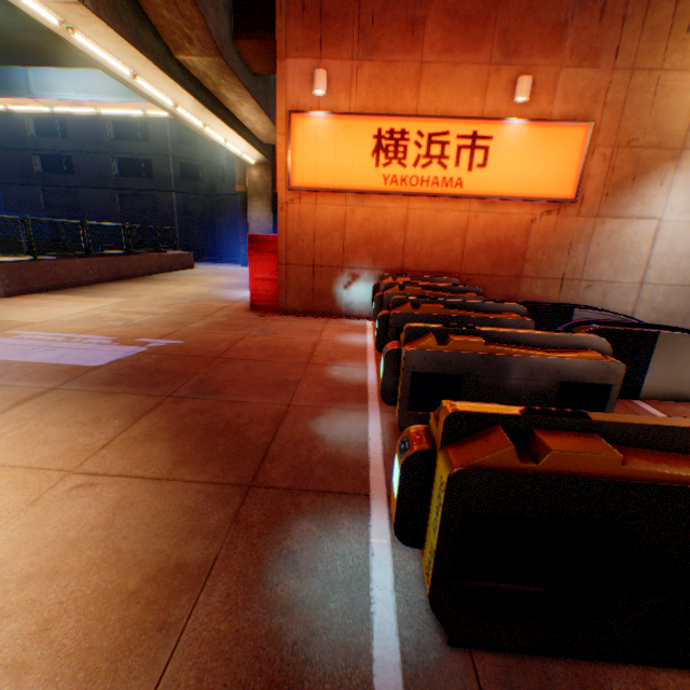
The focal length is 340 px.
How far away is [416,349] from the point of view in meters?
3.15

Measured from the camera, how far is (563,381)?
10.3ft

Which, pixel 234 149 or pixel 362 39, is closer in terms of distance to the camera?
pixel 362 39

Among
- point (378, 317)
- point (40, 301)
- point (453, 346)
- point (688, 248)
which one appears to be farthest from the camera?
point (40, 301)

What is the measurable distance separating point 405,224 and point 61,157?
130ft

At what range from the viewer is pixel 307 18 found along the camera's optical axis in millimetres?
7496

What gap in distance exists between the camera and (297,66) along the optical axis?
7754mm

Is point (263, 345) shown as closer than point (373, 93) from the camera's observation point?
Yes

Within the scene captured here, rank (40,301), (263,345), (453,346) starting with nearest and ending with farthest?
(453,346), (263,345), (40,301)

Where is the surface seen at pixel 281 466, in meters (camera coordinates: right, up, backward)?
(-0.57, -1.09, -3.11)

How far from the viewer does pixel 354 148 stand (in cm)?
798

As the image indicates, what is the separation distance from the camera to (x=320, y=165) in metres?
8.12

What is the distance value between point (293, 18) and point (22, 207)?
3988cm

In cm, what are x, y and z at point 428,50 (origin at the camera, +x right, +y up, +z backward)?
(182, 644, -754)

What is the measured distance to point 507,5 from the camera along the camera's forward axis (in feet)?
23.8

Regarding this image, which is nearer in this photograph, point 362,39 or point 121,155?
point 362,39

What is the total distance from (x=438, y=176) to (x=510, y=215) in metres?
2.03

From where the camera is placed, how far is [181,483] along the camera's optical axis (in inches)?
112

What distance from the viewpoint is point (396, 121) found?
7785 millimetres

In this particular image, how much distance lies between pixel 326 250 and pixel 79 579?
25.9 ft

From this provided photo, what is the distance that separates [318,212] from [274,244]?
56.2 inches

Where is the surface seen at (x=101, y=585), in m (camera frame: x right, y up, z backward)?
(-1.40, -1.39, -1.99)

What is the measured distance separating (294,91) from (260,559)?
9.18 metres
